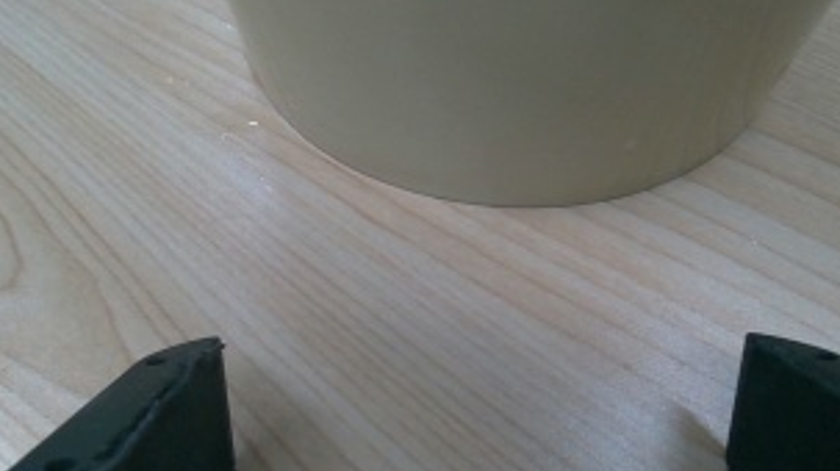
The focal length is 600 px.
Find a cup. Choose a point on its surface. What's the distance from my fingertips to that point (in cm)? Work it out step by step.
Where the fingertips would meet: at (473, 367), depth ~ 11.2 cm
Cup: at (497, 95), depth ~ 10.0 cm
Forward = object depth - fingertip depth = 10.0 - 11.2 = -1.2 cm
Right of the fingertips ~ 0.3 cm
Down from the fingertips ~ -4.6 cm
Straight-line distance = sqrt(forward**2 + right**2 + down**2) = sqrt((-1.2)**2 + 0.3**2 + (-4.6)**2) = 4.8 cm
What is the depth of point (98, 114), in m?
0.139
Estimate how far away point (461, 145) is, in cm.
11.1
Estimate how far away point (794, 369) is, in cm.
7.5
